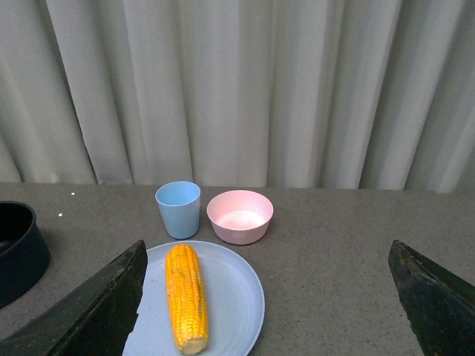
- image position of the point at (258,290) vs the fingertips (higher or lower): lower
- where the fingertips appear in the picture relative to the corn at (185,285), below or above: above
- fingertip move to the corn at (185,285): left 7.7 cm, down 24.0 cm and forward 18.9 cm
